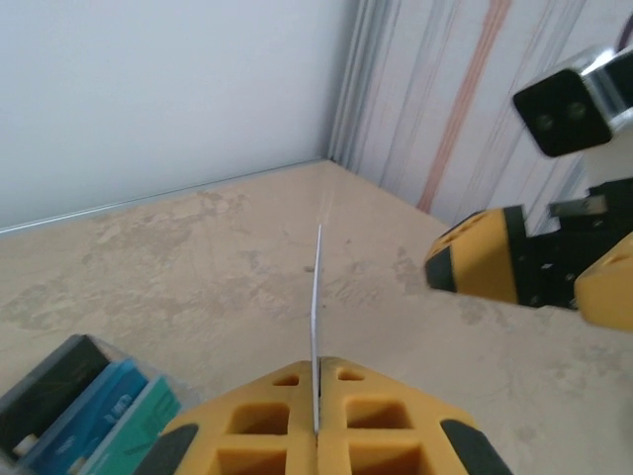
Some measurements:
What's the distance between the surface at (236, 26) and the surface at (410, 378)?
0.629 m
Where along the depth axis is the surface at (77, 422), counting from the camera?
0.265 m
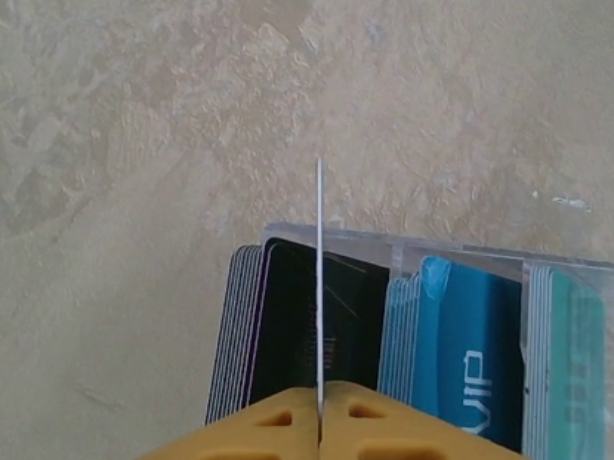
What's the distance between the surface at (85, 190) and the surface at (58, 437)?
0.095 m
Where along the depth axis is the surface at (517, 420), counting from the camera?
0.144 m
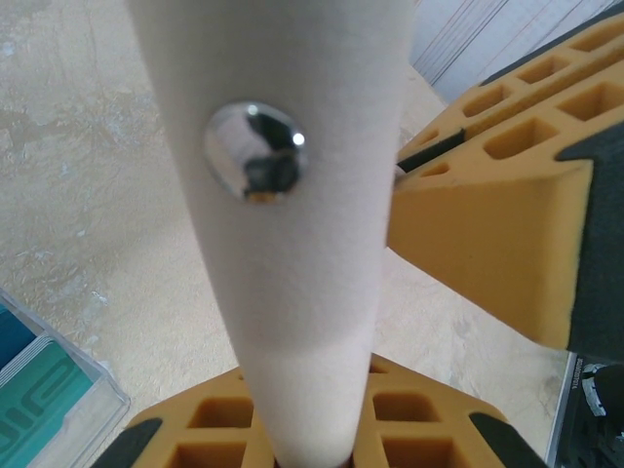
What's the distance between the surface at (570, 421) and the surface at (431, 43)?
0.559 m
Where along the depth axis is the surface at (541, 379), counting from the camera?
0.380 m
